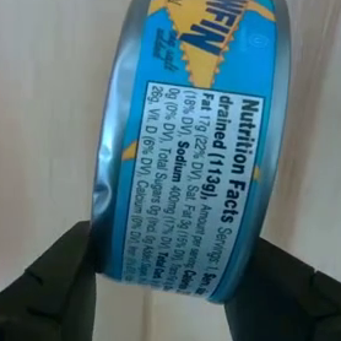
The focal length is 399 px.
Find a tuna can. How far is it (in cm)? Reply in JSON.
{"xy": [189, 144], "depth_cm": 7.6}
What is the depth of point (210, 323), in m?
0.215
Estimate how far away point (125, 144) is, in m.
0.077
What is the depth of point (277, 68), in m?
0.077
